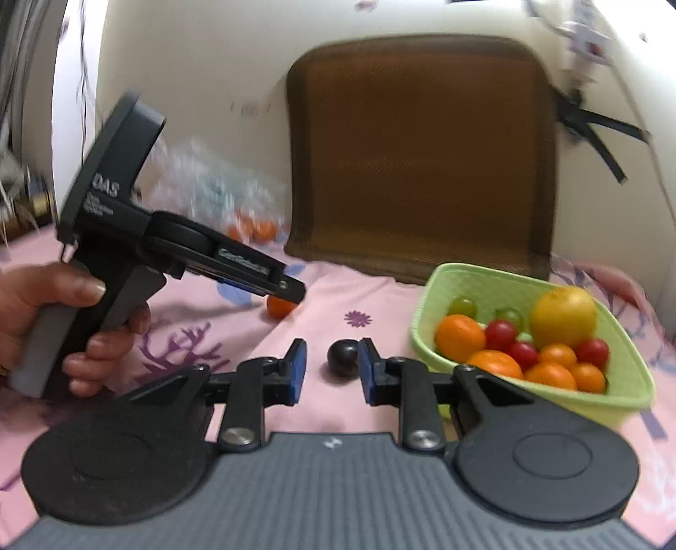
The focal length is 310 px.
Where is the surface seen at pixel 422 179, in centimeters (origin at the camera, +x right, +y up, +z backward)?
(12.2, 11.8, -38.5)

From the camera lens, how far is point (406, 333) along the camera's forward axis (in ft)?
0.829

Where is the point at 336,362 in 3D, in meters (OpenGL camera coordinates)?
(0.005, -0.059, -0.195)

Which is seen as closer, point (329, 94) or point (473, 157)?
point (473, 157)

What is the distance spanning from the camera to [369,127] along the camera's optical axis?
38.8 centimetres

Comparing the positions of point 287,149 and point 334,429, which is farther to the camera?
point 287,149

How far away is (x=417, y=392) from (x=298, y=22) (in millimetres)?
520

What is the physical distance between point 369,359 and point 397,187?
333 mm

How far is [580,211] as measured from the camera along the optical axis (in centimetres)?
32.5

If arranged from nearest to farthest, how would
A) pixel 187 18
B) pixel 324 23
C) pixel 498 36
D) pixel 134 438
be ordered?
pixel 134 438, pixel 498 36, pixel 324 23, pixel 187 18

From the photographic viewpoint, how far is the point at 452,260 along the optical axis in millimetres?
385

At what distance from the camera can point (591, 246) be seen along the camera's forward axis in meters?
0.330

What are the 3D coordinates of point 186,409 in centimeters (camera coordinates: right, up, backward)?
(-3.4, -3.3, -6.4)

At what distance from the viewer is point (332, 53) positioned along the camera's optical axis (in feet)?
1.215

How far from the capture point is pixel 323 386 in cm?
19.1

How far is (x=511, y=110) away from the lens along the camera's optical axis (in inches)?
12.11

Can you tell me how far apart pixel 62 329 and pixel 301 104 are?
16.29 inches

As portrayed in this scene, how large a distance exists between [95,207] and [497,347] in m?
0.265

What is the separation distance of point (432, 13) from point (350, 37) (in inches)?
4.98

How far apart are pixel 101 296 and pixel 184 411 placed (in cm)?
10.8

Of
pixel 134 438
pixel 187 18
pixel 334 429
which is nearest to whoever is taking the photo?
pixel 134 438

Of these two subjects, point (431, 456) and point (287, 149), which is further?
point (287, 149)

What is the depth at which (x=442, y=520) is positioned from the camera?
0.034m
